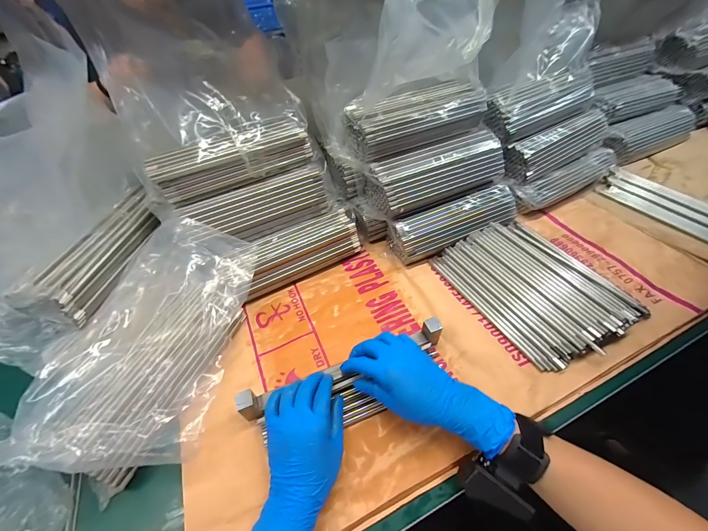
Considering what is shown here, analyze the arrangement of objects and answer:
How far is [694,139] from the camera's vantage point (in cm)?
76.6

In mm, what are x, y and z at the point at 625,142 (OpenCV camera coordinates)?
(608, -277, 679)

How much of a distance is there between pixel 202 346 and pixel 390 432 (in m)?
0.268

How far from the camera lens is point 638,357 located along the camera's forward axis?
40.4cm

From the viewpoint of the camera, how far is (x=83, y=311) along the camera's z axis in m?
0.398

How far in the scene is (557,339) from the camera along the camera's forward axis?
416 mm

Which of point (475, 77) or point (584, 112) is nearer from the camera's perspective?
point (475, 77)

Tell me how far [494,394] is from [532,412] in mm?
43

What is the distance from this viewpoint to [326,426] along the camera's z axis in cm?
31.7

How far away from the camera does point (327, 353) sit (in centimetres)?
44.1

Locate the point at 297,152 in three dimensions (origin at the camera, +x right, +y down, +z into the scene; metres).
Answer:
(-0.094, -0.190, 0.509)

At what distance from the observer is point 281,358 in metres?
0.430

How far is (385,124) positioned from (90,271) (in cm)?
46.5

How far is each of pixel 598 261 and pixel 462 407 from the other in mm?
403

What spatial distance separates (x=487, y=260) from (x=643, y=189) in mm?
407

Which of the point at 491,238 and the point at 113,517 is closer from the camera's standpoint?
the point at 113,517

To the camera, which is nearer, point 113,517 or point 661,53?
point 113,517

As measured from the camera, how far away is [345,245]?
542mm

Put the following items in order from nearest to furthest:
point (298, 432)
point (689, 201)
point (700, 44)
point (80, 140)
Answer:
point (298, 432) < point (80, 140) < point (689, 201) < point (700, 44)

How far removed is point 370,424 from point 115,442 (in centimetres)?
27.6

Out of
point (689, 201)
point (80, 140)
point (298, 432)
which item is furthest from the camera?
point (689, 201)

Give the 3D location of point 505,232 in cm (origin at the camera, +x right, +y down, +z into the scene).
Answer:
(27.7, -6.0, 55.1)

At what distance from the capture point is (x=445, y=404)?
0.314 metres
